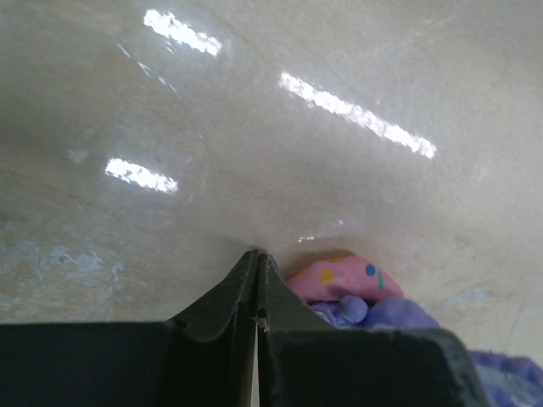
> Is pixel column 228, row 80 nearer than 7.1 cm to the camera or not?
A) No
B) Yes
A) No
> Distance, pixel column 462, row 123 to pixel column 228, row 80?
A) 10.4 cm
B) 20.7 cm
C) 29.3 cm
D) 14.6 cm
A) 10.4 cm
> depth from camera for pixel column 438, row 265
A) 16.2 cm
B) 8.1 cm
A) 16.2 cm
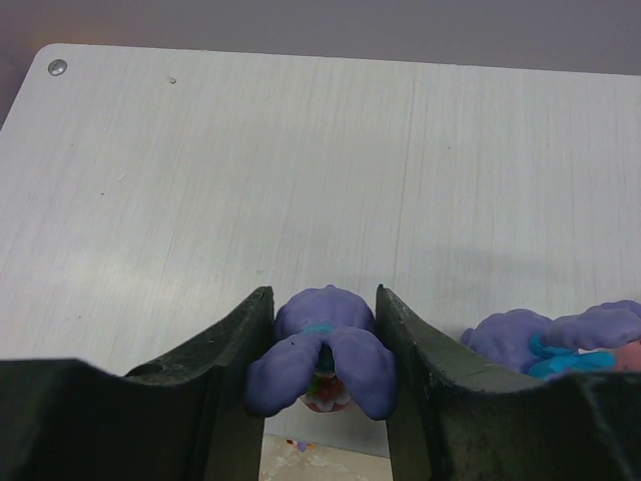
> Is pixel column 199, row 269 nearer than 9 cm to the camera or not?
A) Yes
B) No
B) No
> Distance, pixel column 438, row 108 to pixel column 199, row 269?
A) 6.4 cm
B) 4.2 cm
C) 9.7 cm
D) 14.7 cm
D) 14.7 cm
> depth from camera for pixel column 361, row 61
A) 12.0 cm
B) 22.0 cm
B) 22.0 cm
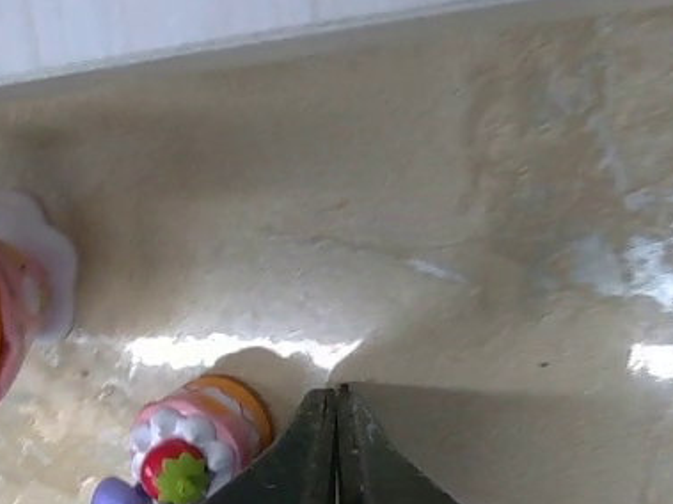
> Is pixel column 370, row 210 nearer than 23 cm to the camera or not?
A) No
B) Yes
B) Yes
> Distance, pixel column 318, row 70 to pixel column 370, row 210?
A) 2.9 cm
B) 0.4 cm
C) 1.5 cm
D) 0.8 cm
A) 2.9 cm
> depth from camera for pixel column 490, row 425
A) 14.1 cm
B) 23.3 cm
A) 14.1 cm
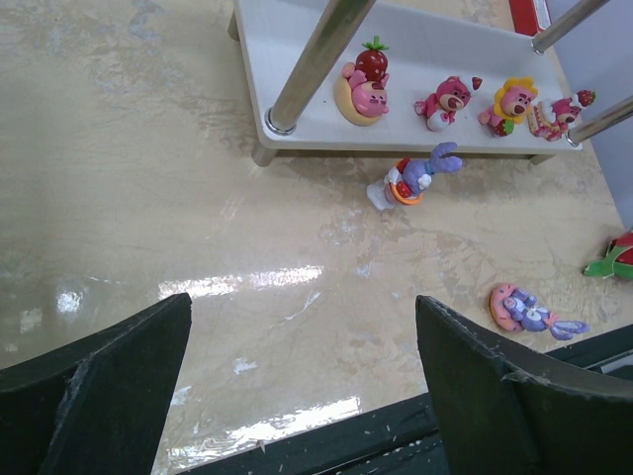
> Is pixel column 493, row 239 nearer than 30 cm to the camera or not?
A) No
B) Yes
A) No
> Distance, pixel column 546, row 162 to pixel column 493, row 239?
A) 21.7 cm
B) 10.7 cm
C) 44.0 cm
A) 21.7 cm
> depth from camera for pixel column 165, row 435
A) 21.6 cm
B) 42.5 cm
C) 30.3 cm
C) 30.3 cm
